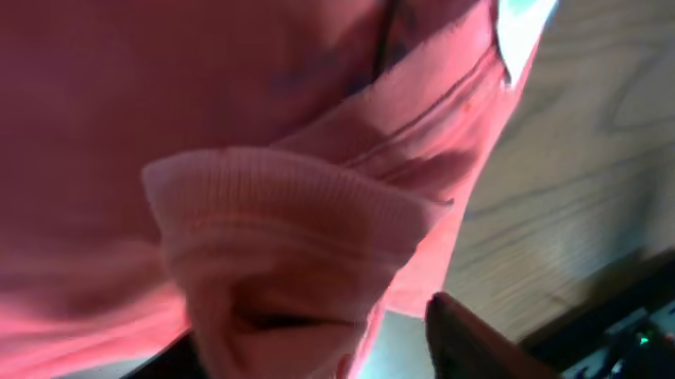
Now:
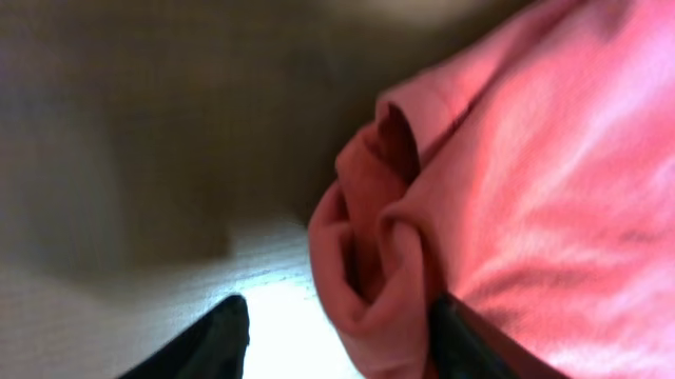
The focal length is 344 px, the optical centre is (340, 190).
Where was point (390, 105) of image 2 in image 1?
moved
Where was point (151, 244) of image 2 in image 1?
out of view
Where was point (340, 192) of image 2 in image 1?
moved
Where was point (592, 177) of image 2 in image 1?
out of view
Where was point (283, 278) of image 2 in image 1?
out of view
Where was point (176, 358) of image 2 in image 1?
on the gripper
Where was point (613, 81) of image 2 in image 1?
out of view
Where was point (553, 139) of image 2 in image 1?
out of view
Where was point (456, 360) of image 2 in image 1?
on the gripper
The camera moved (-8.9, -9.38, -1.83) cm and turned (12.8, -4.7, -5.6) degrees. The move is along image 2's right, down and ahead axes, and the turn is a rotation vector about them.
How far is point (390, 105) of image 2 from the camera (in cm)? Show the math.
In image 1: it moved, so can't triangulate
Depth ~ 10.7 cm
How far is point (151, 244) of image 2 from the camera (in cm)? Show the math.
In image 1: out of view, so can't triangulate
Depth ~ 10.4 cm
